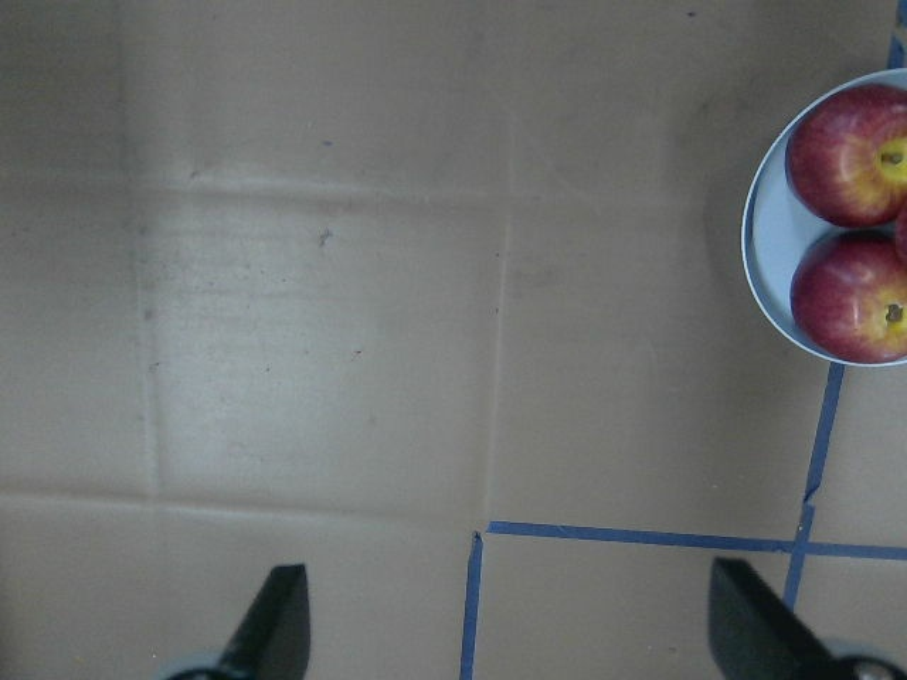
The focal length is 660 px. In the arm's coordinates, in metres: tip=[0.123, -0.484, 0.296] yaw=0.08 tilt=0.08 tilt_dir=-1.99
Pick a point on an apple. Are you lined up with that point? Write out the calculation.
Apple: pixel (848, 145)
Where the gripper would land: (494, 349)
Gap right in the image ≈ 0.187 m
Gap up in the image ≈ 0.121 m
Image right, in the arm's axes = (cos(yaw), sin(yaw)) = (cos(0.08), sin(0.08)) = (0.997, 0.080)
Image up, in the arm's axes = (-sin(yaw), cos(yaw)) = (-0.080, 0.997)
Move = gap right × image right + gap up × image up = 0.187 × (0.997, 0.080) + 0.121 × (-0.080, 0.997) = (0.177, 0.136) m
New position = tip + move = (0.123, -0.484) + (0.177, 0.136) = (0.300, -0.348) m
Distance to move = √(0.177² + 0.136²) = 0.223 m
Lined up (within 0.02 m)? 0.223 ≥ 0.02, so no
